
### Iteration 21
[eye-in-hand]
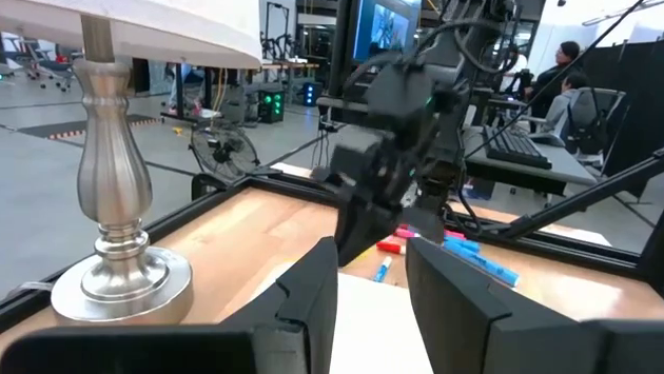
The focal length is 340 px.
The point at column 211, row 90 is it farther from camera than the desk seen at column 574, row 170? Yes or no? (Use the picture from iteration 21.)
Yes

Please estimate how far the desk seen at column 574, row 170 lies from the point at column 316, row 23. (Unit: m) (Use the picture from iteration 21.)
5.25


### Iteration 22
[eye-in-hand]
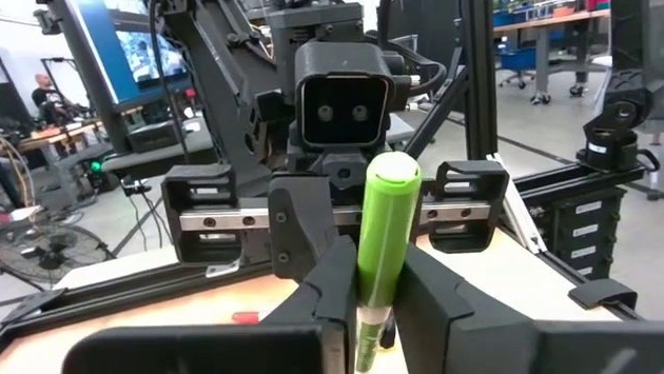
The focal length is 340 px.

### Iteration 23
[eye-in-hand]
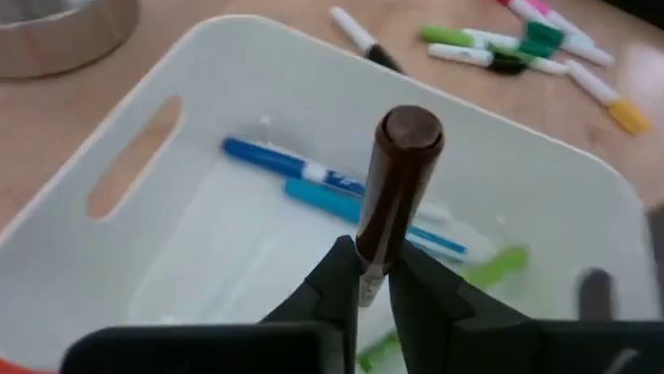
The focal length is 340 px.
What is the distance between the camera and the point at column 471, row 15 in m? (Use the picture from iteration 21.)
0.46

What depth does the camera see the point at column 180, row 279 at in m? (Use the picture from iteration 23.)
0.16

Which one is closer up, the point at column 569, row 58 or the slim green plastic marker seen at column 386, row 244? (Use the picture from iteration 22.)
slim green plastic marker seen at column 386, row 244

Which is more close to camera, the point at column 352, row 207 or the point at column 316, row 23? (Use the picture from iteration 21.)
point at column 352, row 207

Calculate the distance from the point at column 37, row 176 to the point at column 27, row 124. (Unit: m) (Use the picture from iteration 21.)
1.49

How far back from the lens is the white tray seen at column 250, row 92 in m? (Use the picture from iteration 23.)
0.17

